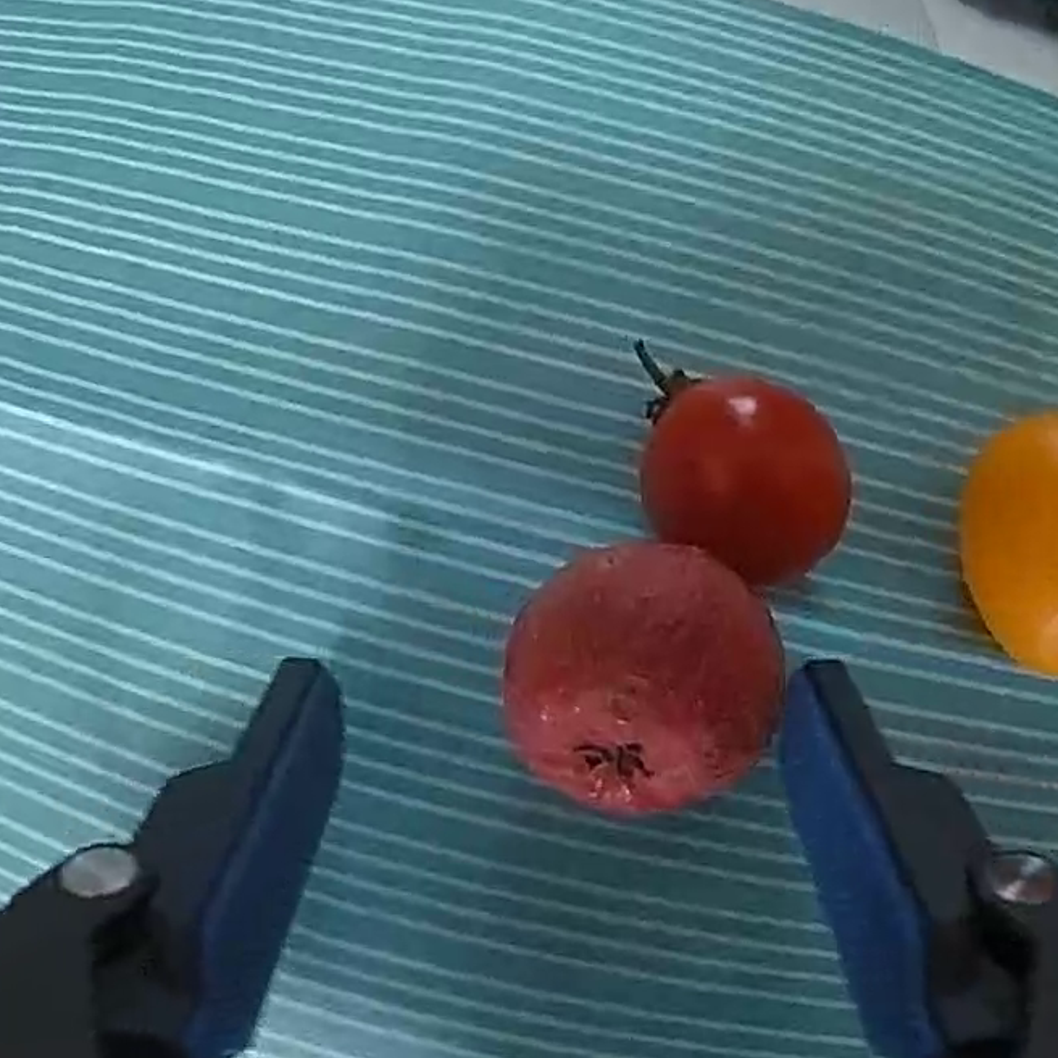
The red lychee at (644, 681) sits 10 cm from the camera.
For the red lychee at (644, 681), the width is 3 cm.
